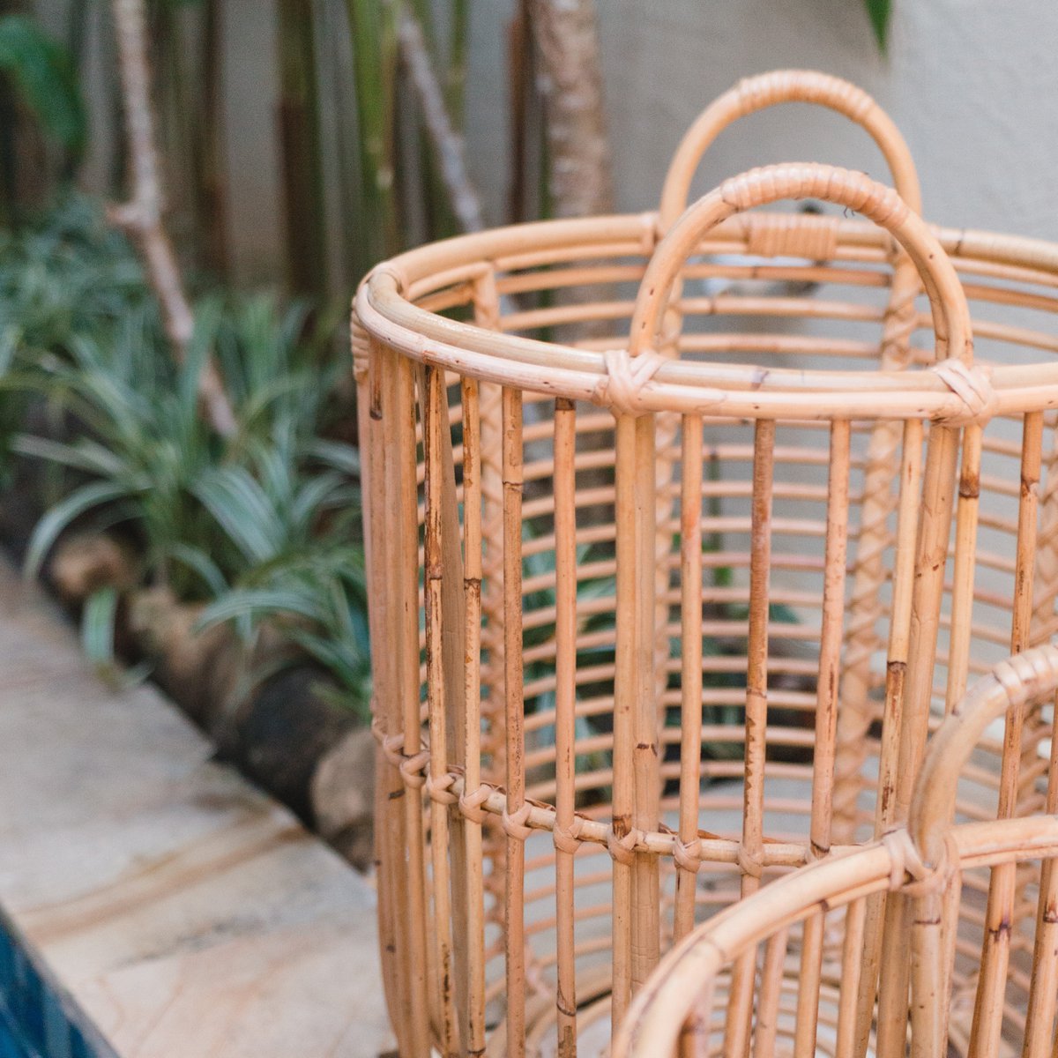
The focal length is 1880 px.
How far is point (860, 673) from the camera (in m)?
1.127
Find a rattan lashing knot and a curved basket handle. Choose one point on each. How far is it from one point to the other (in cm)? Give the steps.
Rattan lashing knot: pixel (913, 864), depth: about 75.6 cm
Curved basket handle: pixel (815, 189), depth: about 82.0 cm
Gap across the image: about 28.4 cm
Depth gap = 82.0 - 75.6 = 6.4 cm
Total distance = sqrt(gap across the image^2 + depth gap^2) = sqrt(28.4^2 + 6.4^2) = 29.1 cm
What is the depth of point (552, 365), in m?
0.804
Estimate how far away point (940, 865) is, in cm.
75.9
